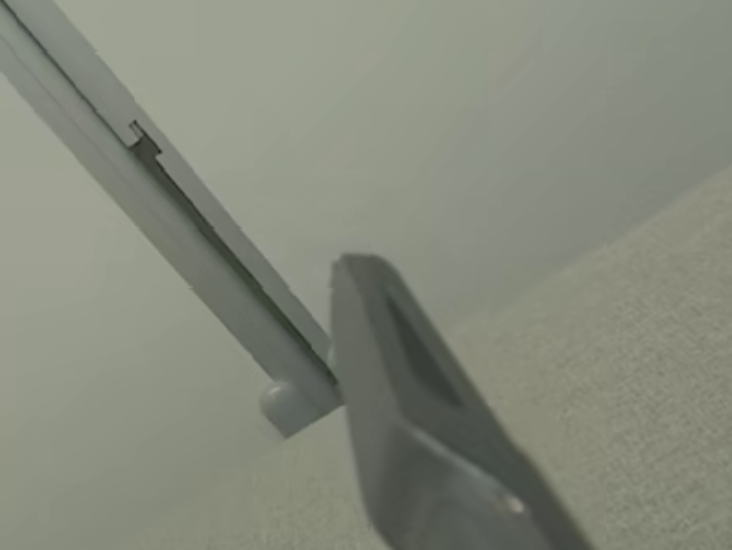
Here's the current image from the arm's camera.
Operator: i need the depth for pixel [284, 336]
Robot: It's about 80.3 cm away.
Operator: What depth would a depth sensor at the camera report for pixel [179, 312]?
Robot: The depth is 77.6 cm.
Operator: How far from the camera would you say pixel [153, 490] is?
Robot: I'd say 84.7 cm.
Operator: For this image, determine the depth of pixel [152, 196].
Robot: It's roughly 72.8 cm from the lens.
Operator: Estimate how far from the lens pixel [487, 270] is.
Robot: That's 78.9 cm.
